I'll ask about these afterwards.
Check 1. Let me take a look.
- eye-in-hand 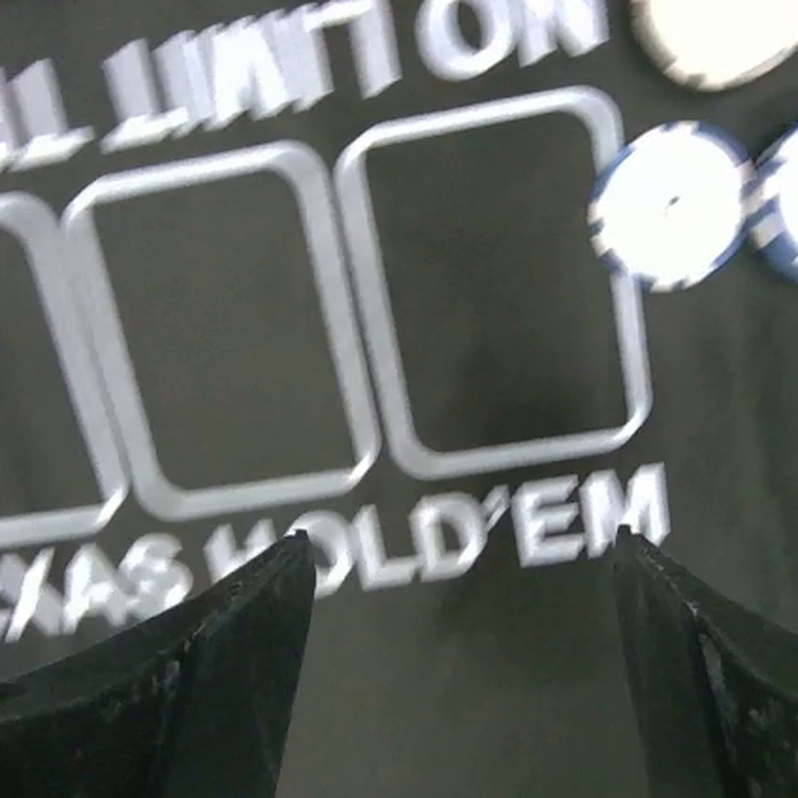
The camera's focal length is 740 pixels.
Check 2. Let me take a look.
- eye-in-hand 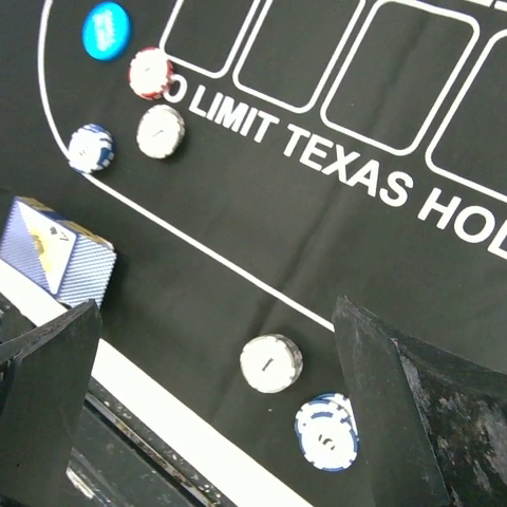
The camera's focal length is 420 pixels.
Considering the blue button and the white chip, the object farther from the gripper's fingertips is the blue button.
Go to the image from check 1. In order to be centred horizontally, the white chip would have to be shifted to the left.
